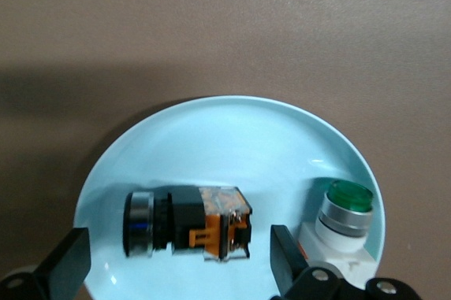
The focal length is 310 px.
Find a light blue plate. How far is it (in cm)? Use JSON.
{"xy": [262, 146], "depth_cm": 18.1}
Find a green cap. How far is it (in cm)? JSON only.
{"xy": [353, 197], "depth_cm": 16.7}
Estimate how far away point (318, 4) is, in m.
0.164
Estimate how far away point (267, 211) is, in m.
0.193
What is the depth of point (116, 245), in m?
0.194
